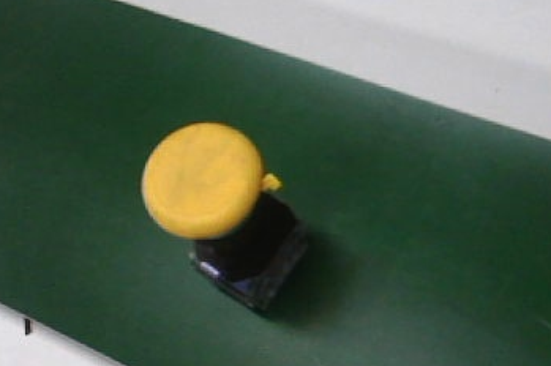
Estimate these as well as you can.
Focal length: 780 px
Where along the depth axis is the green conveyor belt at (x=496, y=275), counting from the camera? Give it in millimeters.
282
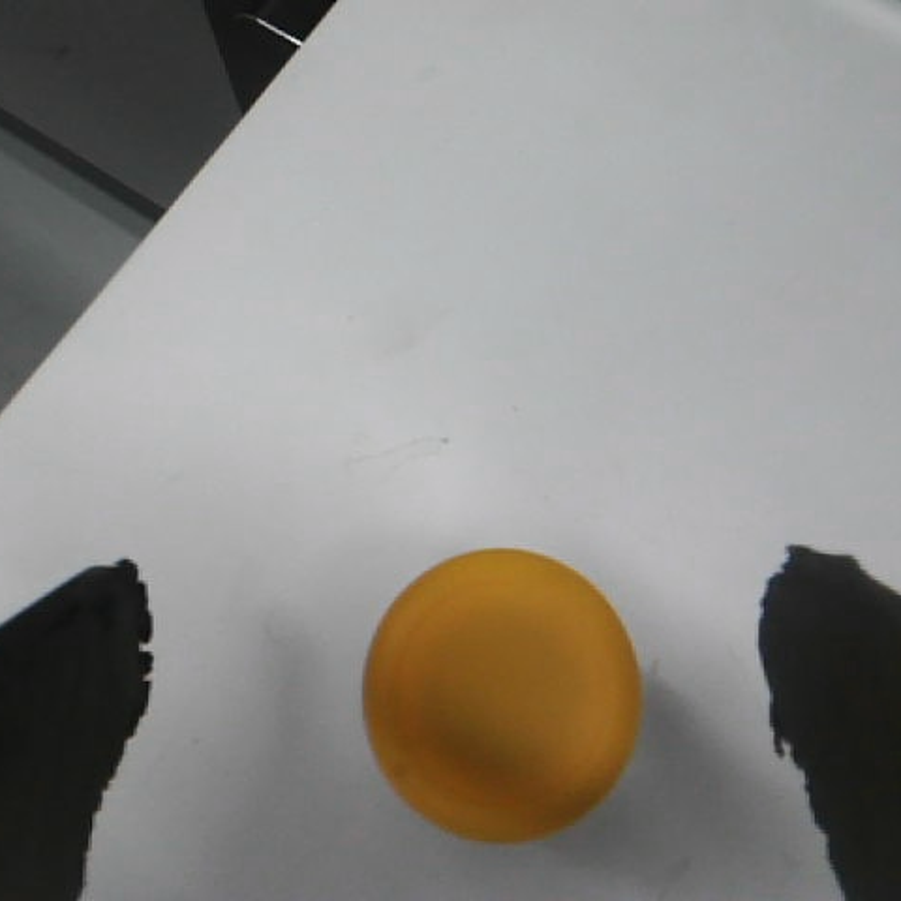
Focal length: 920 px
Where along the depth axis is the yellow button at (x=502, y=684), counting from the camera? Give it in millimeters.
127
